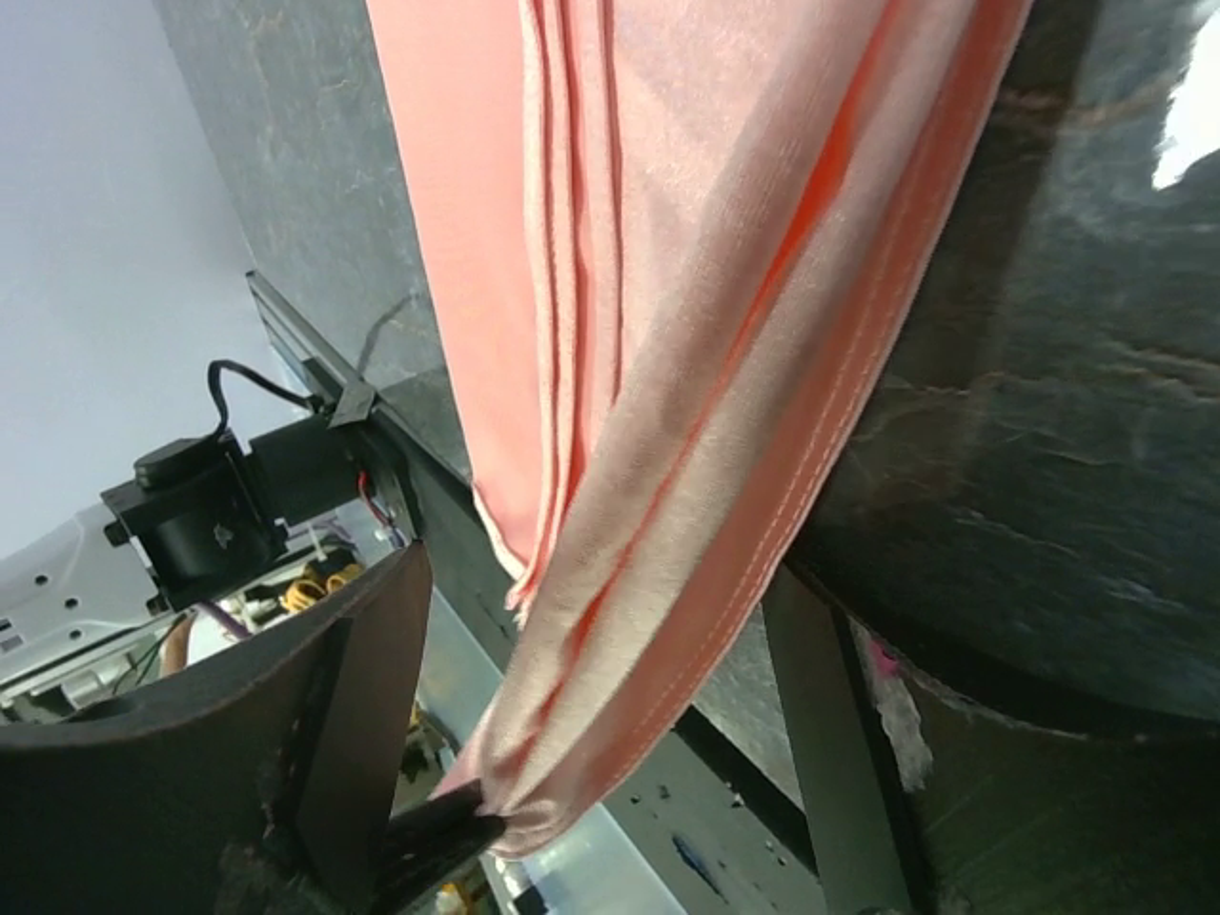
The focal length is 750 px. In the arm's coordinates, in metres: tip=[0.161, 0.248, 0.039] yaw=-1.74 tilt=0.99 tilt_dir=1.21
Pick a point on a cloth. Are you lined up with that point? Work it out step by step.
Cloth: pixel (679, 201)
Where the gripper would land, going straight down: (715, 502)
Error right in the picture ~ -0.015 m
Error up in the picture ~ 0.062 m
Picture right, in the arm's axes = (cos(yaw), sin(yaw)) = (cos(-1.74), sin(-1.74)) = (-0.168, -0.986)
Picture up, in the arm's axes = (-sin(yaw), cos(yaw)) = (0.986, -0.168)
Move = error right * picture right + error up * picture up = -0.015 * (-0.168, -0.986) + 0.062 * (0.986, -0.168) = (0.064, 0.004) m
New position = tip + move = (0.161, 0.248) + (0.064, 0.004) = (0.225, 0.252) m
Length of the move = sqrt(0.064**2 + 0.004**2) = 0.064 m
Lined up (within 0.02 m)? 0.064 >= 0.02, so no
